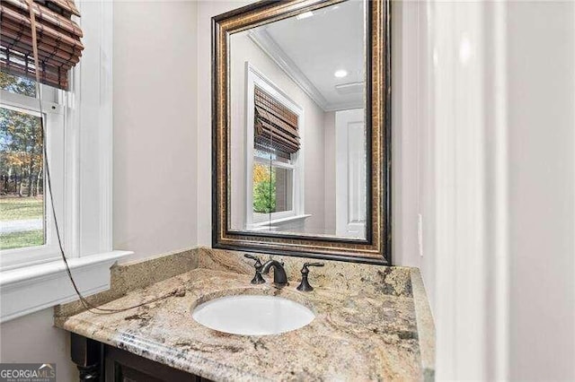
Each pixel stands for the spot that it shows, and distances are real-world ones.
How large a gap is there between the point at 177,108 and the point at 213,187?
400mm

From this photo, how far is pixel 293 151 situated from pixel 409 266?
65 centimetres

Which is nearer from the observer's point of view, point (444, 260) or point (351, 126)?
point (444, 260)

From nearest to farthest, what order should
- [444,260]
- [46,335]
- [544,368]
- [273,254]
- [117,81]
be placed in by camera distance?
[544,368] → [444,260] → [46,335] → [117,81] → [273,254]

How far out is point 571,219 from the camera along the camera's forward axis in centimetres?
29

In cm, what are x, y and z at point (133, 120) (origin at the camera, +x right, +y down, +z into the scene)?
(-60, -28, 122)

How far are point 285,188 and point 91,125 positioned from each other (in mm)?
759

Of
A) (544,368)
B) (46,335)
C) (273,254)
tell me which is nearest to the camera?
(544,368)

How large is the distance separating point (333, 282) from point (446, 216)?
0.93 m

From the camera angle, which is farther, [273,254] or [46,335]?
[273,254]

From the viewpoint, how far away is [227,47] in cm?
146

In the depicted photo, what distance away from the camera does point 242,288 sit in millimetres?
1240

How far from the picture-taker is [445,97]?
0.37 meters

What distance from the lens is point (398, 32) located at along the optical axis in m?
1.14

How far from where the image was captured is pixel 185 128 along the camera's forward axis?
4.84 feet

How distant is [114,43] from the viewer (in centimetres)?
114

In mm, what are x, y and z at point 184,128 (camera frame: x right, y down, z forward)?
(-486, -295, 1469)

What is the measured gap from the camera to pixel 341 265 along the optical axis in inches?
48.1

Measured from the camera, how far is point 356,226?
122cm

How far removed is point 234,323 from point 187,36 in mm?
1304

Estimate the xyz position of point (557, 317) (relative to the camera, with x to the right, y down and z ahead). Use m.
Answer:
(0.25, 0.12, 0.29)

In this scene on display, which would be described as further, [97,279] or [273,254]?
[273,254]

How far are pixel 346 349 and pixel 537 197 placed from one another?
621 millimetres
